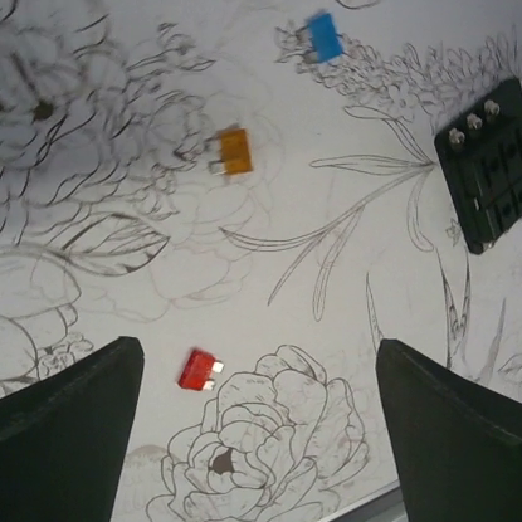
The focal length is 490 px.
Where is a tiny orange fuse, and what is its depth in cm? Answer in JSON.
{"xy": [234, 151], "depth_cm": 22.1}
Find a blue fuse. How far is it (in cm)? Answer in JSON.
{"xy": [318, 34], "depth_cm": 22.5}
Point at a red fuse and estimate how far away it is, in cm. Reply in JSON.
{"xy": [195, 377], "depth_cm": 24.1}
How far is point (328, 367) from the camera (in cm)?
28.4
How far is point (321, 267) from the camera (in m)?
0.263
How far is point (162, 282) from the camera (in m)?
0.223
